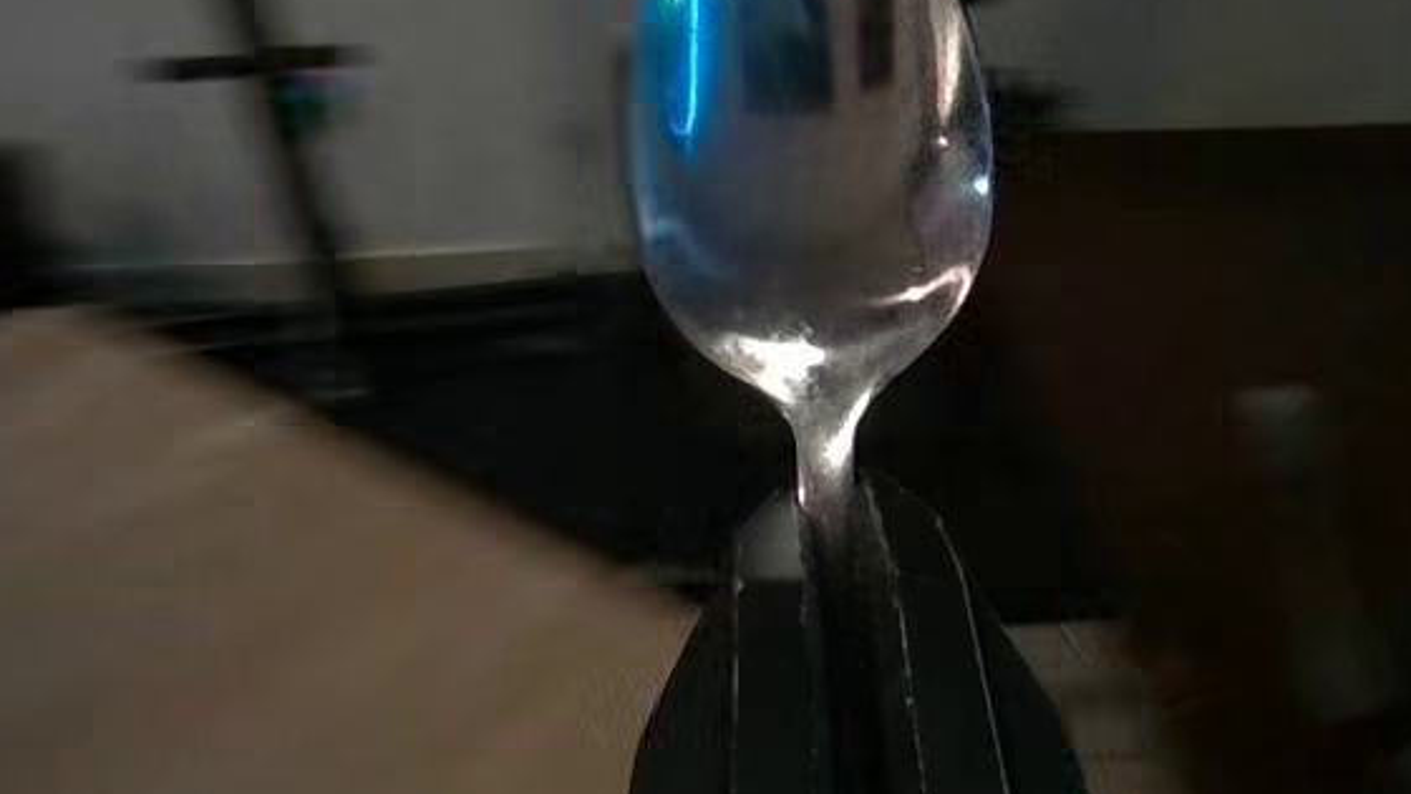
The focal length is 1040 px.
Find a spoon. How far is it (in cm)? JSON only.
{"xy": [815, 160], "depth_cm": 11.4}
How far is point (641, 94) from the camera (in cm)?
12.4
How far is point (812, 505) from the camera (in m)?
0.10
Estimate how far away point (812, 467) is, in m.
0.11
